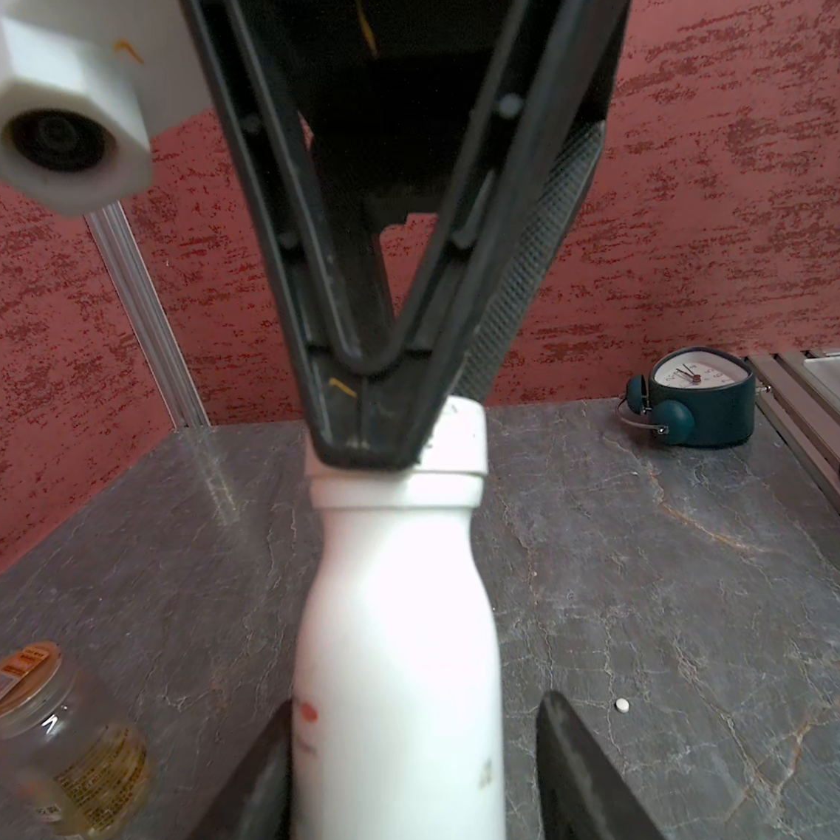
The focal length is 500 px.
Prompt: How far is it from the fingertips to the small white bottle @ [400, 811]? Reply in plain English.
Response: Right now, the small white bottle is 2.6 centimeters from the gripper tips.

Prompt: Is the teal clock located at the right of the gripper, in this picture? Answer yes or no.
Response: yes

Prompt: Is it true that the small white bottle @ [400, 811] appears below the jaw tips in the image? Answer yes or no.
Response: Yes.

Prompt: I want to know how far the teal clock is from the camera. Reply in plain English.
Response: Judging by eye, the teal clock is 41.9 centimeters from the camera.

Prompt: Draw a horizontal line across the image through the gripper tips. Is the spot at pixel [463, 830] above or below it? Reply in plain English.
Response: In the image, the spot at pixel [463, 830] is below the gripper tips.

